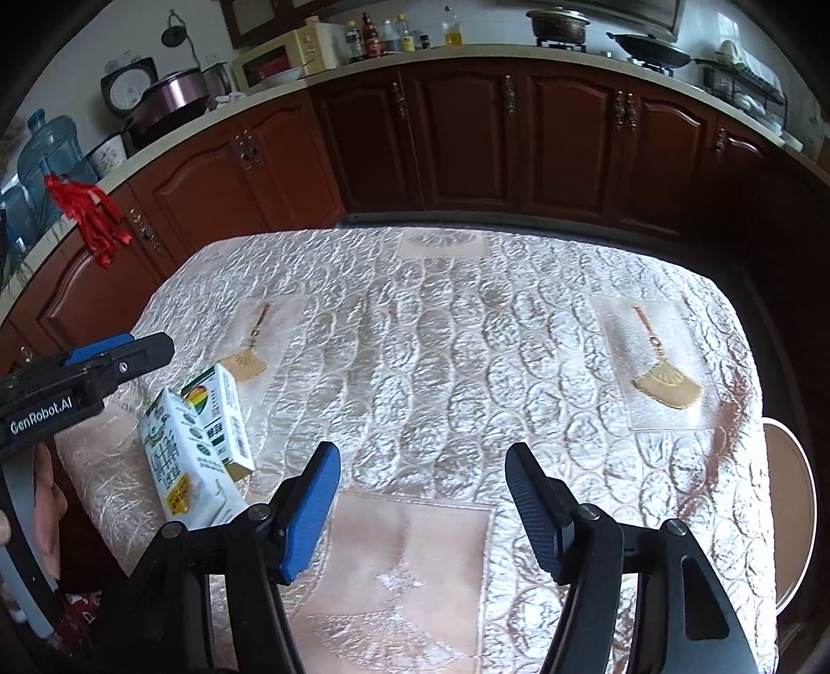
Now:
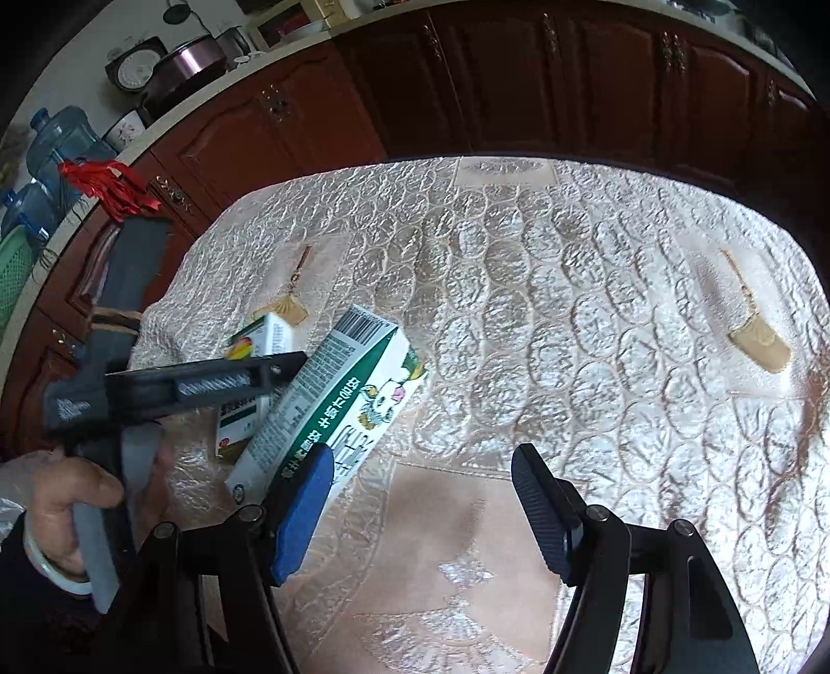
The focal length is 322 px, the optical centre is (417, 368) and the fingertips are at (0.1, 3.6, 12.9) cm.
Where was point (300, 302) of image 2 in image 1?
[259, 355]
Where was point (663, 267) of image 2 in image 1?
[574, 328]
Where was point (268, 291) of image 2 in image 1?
[231, 343]
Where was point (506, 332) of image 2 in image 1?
[430, 388]
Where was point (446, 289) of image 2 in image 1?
[383, 352]
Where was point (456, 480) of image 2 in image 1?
[387, 506]
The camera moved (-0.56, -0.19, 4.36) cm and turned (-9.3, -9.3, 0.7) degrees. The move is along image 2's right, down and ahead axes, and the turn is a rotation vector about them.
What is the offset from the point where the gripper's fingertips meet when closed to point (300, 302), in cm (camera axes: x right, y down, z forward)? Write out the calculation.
Same point in image 1: (259, 355)
Lens distortion: too large to triangulate
Estimated depth ≈ 25.7 cm
Right of the camera ≈ -9.9 cm
Down from the camera ≈ -5.6 cm
From the fingertips = (right, down, depth) - fingertips = (-9.9, -5.6, 25.7) - (0.1, 3.6, 12.9) = (-10.0, -9.2, 12.8) cm
Would the fingertips close on that exact spot? no
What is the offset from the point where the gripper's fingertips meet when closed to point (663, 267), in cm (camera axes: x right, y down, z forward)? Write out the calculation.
Same point in image 1: (574, 328)
Lens distortion: too large to triangulate
Estimated depth ≈ 16.9 cm
Right of the camera ≈ 17.4 cm
Down from the camera ≈ -7.1 cm
From the fingertips = (right, down, depth) - fingertips = (17.4, -7.1, 16.9) - (0.1, 3.6, 12.9) = (17.3, -10.7, 4.0) cm
Would the fingertips close on that exact spot? no
